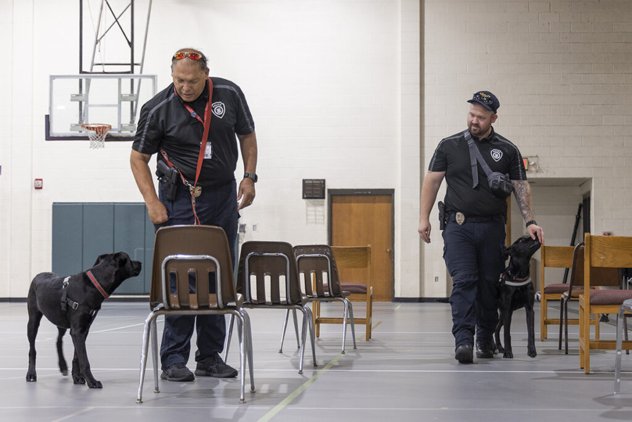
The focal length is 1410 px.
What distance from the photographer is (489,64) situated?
25.6m

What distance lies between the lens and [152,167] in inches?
1046

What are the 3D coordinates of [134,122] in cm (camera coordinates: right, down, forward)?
(-296, -144, 2308)

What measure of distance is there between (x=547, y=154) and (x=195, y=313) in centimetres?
1963

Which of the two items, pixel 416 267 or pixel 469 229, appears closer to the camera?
pixel 469 229

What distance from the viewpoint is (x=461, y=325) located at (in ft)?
29.4

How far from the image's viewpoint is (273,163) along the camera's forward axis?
25891 millimetres

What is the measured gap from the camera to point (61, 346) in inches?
311

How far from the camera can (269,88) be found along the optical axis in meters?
26.0

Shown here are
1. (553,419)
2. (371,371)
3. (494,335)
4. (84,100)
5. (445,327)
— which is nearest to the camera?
(553,419)

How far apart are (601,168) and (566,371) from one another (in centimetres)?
1730

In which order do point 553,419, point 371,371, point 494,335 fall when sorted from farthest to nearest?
point 494,335, point 371,371, point 553,419

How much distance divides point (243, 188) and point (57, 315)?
4.52 ft

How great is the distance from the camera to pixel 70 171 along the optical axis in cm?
2606

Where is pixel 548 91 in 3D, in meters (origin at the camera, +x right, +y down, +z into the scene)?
(4.18, -2.15, 25.36)

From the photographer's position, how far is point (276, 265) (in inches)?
303

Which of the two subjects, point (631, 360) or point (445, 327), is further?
point (445, 327)

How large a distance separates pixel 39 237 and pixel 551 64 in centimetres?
988

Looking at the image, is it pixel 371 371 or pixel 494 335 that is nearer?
pixel 371 371

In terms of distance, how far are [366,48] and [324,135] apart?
5.89ft

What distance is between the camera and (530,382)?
736 centimetres

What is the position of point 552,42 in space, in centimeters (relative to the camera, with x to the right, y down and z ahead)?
(427, -303, 2545)

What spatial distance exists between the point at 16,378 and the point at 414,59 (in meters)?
18.7
